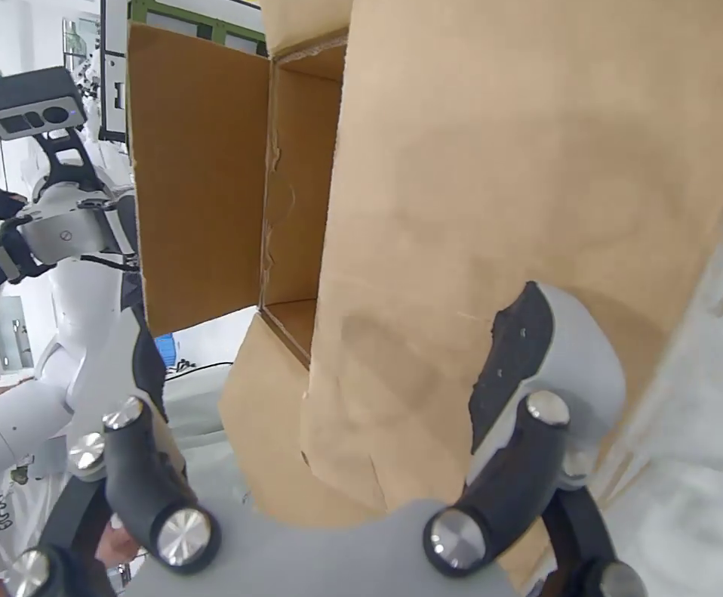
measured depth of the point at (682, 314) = 100 millimetres
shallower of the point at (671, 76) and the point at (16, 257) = the point at (671, 76)
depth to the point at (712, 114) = 87 millimetres
